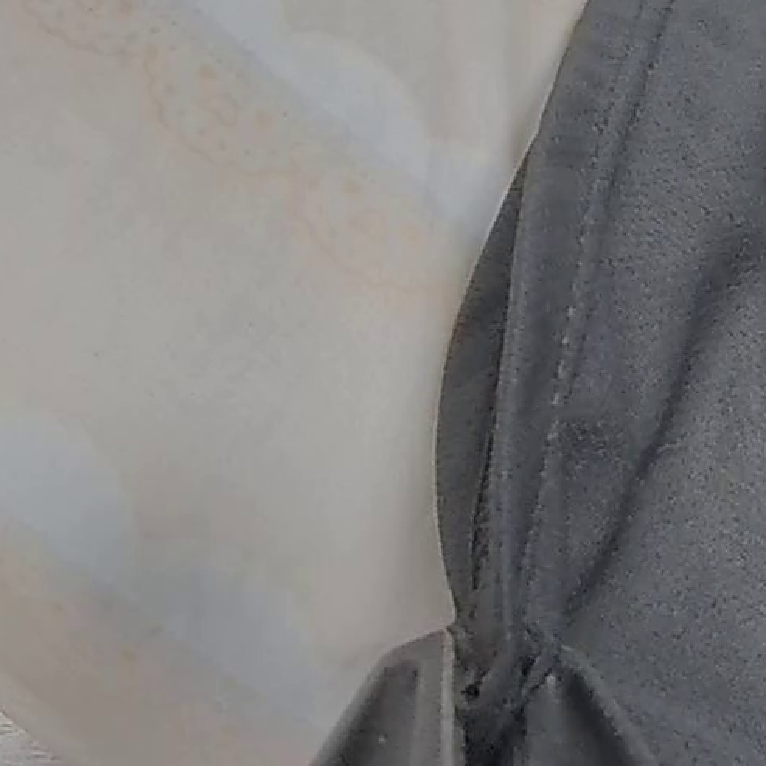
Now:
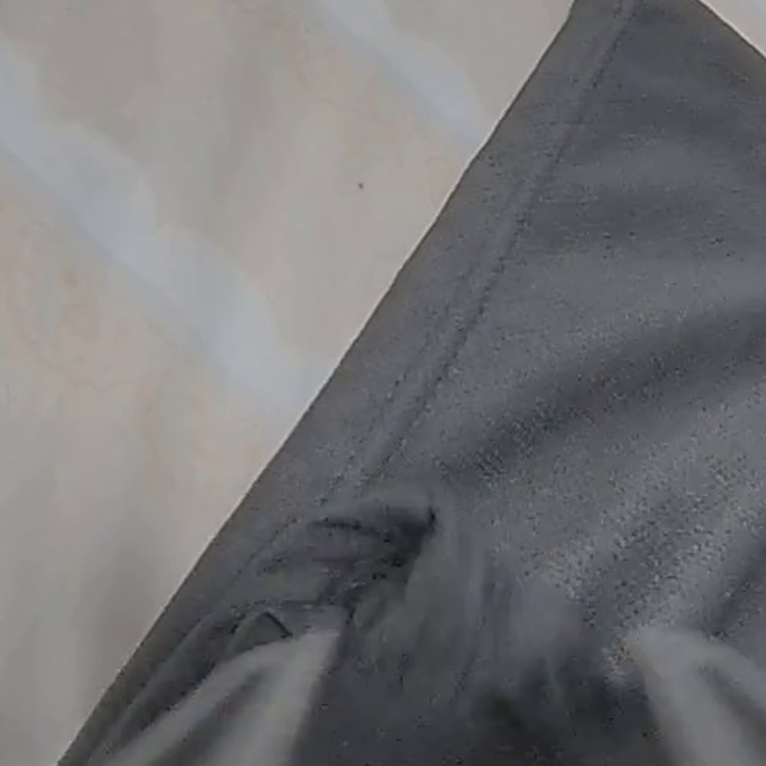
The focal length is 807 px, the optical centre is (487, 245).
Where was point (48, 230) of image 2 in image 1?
out of view
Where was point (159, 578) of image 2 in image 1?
[542, 48]
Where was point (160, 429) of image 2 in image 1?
out of view
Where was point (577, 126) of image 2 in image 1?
out of view
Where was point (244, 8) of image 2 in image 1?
out of view
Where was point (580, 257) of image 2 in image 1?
out of view
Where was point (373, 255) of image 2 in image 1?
out of view
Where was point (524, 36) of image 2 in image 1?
out of view
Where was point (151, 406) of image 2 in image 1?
out of view
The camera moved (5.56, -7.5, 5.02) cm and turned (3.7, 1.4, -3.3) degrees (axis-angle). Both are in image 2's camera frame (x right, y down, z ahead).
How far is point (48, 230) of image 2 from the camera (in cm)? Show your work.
Match in image 1: out of view, so can't triangulate
Depth by eye ≈ 12.0 cm
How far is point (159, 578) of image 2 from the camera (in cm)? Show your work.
Match in image 1: (542, 48)
Lens distortion: too large to triangulate
Depth by eye ≈ 10.6 cm
